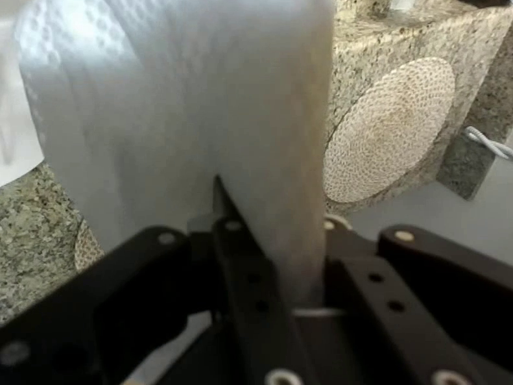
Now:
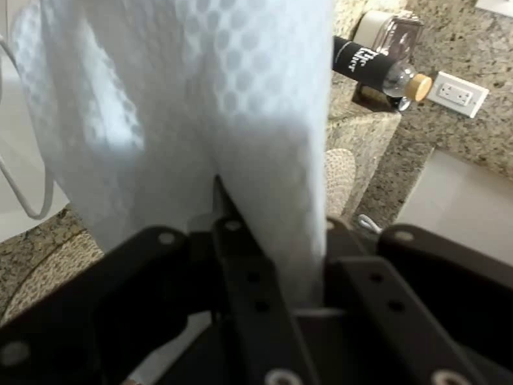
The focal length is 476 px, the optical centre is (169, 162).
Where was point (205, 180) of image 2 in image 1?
moved
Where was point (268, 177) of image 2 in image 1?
moved
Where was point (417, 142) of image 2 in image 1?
out of view
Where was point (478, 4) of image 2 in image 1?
out of view
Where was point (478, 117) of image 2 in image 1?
out of view
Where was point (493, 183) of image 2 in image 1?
out of view
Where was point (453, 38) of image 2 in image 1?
out of view
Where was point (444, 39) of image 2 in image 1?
out of view
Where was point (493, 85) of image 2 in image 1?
out of view
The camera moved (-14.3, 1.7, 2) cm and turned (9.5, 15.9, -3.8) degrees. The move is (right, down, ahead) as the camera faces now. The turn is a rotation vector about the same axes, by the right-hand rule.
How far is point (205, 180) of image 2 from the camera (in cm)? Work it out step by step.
Match in image 1: it moved, so can't triangulate
Depth by eye ≈ 15.1 cm
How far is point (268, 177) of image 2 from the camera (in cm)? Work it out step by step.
Match in image 1: it moved, so can't triangulate
Depth by eye ≈ 12.2 cm
